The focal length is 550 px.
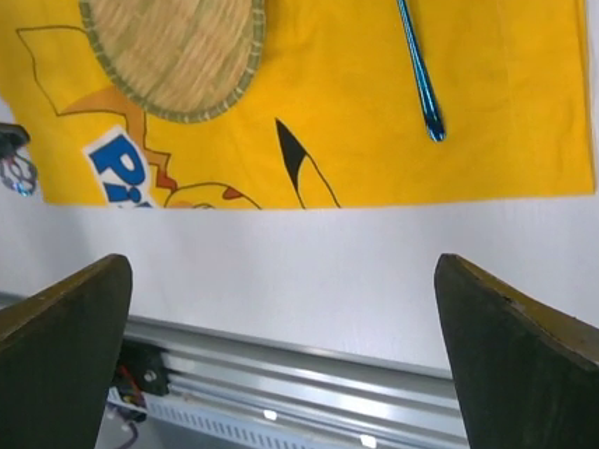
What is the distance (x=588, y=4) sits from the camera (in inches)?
11.61

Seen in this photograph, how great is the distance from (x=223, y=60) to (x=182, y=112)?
60mm

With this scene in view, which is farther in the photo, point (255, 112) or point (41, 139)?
point (41, 139)

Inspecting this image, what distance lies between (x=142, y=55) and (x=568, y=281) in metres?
0.37

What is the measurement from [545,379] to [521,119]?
283mm

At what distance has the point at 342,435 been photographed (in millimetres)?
558

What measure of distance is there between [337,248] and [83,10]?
0.29 m

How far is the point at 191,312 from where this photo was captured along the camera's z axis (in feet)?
1.93

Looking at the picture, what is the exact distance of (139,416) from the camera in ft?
2.40

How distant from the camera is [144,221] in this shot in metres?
0.56

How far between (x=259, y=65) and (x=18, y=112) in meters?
0.31

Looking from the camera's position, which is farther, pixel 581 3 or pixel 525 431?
pixel 581 3

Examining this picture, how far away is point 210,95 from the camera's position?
0.42 m

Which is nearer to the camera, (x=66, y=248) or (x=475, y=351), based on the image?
(x=475, y=351)

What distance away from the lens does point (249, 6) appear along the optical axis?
374 mm

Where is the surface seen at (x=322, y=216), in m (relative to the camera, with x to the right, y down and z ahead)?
(0.019, -0.007, 0.449)

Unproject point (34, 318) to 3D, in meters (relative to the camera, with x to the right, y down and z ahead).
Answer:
(-0.046, 0.016, 0.096)

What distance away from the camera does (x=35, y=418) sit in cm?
9.4

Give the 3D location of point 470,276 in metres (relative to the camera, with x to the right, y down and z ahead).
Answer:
(0.038, 0.011, 0.123)

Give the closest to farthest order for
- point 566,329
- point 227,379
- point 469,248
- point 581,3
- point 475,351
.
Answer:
point 566,329 → point 475,351 → point 581,3 → point 469,248 → point 227,379

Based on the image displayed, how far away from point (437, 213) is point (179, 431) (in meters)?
0.47

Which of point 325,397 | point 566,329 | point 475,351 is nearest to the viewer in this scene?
point 566,329

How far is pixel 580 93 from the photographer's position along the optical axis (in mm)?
315
